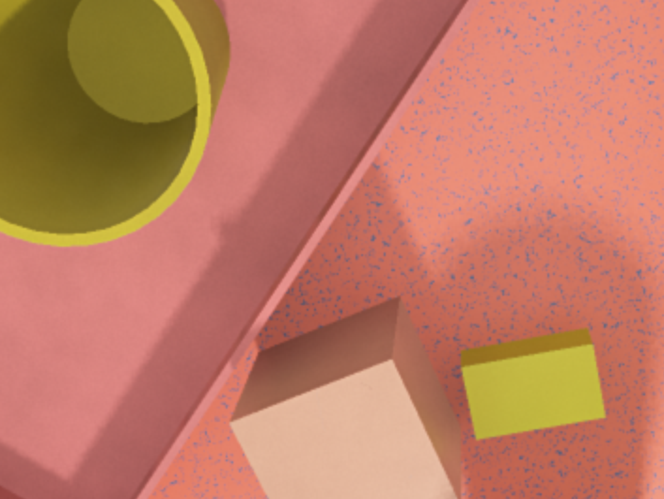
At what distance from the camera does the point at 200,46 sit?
0.26 m

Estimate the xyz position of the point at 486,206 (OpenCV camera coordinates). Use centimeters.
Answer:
(4.8, -1.3, 34.8)

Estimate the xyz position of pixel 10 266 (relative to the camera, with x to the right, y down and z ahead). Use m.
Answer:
(-0.100, 0.005, 0.367)

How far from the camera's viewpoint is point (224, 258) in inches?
14.14

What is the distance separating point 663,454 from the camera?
36.9 cm

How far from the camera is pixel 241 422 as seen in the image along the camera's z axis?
12.75 inches

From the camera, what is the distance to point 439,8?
0.33 metres

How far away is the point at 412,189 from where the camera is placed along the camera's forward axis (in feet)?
1.15

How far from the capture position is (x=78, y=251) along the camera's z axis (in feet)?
1.19

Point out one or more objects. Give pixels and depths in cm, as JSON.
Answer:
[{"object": "block", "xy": [533, 383], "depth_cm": 35.1}, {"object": "cup", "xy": [61, 87], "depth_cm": 33.2}]

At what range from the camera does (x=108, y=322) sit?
14.56 inches
